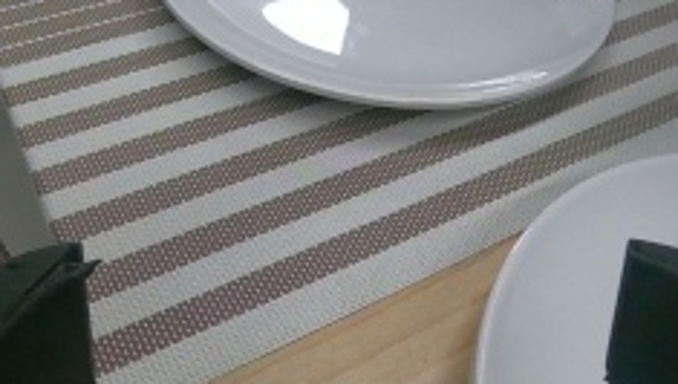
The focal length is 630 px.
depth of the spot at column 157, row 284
17.9 cm
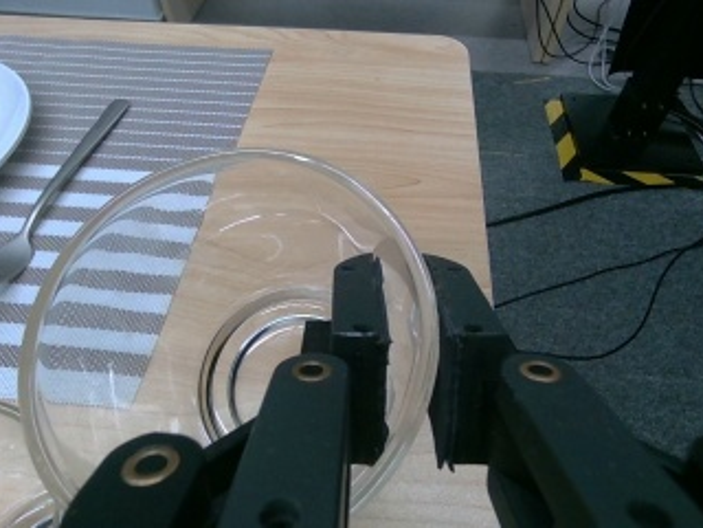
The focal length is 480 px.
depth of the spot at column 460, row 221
27.4 cm
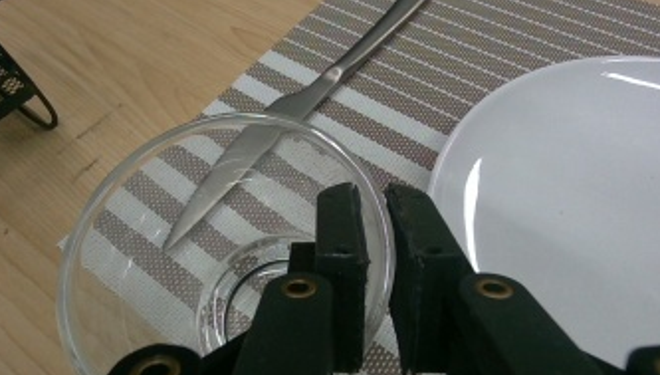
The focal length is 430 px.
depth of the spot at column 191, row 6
27.7 cm
